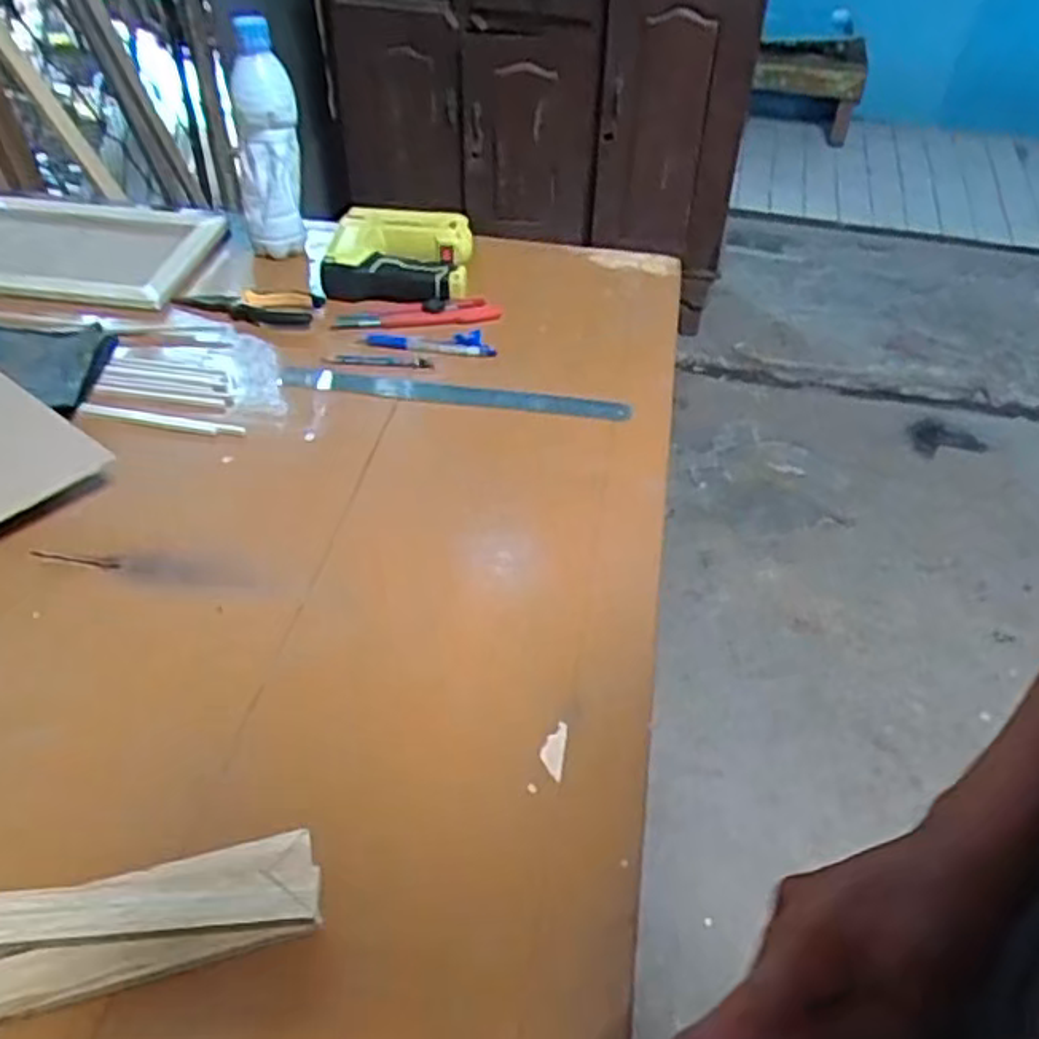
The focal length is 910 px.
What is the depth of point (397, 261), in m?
0.958
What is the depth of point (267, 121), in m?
0.929
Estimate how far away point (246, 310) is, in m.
0.907
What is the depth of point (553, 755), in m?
0.560
